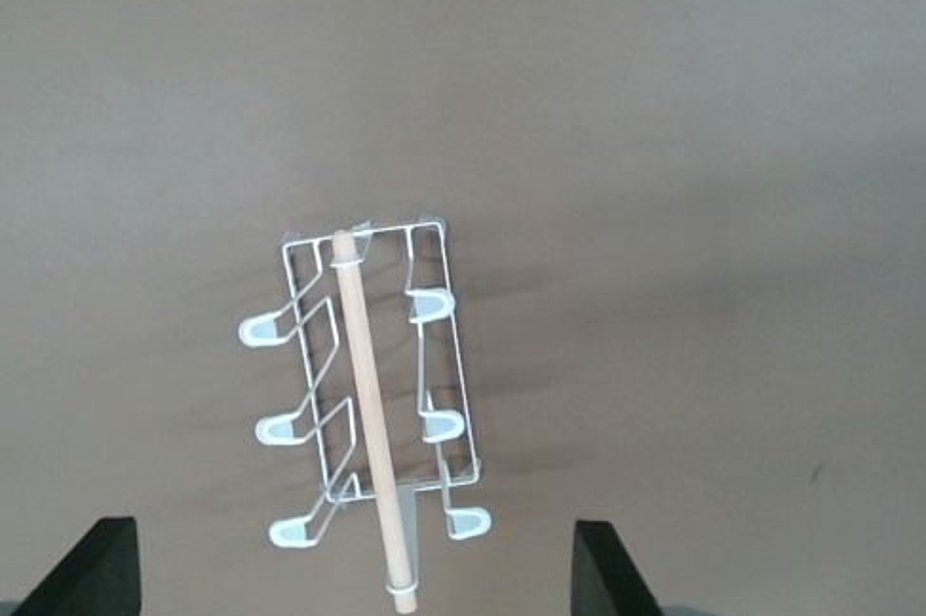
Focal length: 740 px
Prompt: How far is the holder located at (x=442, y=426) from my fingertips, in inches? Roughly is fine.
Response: approx. 12 inches

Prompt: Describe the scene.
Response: A white wire rack with several padded hooks lies on a plain brownish-grey surface, with a light wooden rod running along its middle. Two dark gripper fingers show at the bottom corners of the view. The rest of the surface is mostly bare, with soft shadows.

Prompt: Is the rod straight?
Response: Yes, it's straight.

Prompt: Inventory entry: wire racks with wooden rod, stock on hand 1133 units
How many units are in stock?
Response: There are 1133 units in stock.

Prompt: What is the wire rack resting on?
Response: The wire rack is resting on a plain brownish-grey surface.

